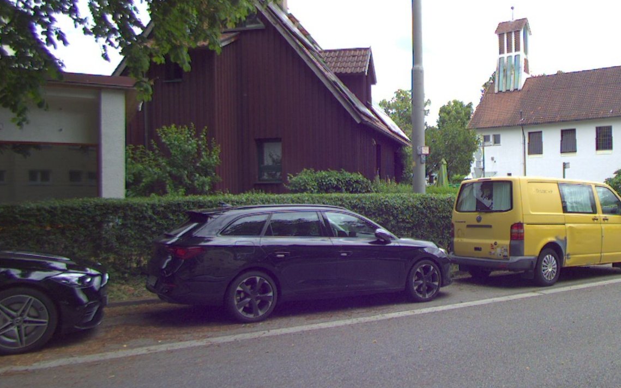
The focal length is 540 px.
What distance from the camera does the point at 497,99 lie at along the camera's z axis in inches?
2194

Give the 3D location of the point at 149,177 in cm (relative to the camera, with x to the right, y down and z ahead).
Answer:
(-435, -43, 1558)

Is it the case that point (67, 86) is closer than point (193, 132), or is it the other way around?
point (67, 86)

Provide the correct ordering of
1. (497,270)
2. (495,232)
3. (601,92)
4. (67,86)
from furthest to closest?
(601,92) → (67,86) → (497,270) → (495,232)

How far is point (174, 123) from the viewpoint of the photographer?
1687 centimetres

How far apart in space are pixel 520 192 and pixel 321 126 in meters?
8.68

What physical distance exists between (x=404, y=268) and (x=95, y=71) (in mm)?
9139

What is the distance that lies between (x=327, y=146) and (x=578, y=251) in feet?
28.7

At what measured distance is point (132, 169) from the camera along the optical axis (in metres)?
15.8

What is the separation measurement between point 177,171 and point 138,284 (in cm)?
657

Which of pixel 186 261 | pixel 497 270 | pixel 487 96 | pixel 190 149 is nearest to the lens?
pixel 186 261

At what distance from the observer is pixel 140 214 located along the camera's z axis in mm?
9232

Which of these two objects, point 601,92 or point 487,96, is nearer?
point 601,92

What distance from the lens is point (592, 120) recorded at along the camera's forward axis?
47.2 metres

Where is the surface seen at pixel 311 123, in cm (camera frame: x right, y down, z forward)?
(5, -211, 1700)

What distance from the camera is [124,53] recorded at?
337 inches

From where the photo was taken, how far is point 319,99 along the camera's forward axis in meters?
16.9

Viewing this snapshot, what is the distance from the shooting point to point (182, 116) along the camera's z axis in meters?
16.9

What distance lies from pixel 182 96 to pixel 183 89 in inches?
8.3

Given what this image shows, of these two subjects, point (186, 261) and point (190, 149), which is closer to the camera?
point (186, 261)

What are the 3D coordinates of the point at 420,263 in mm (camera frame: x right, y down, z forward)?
(1703, 1034, 8155)

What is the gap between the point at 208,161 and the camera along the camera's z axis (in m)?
15.3

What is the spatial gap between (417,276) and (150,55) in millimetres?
6268
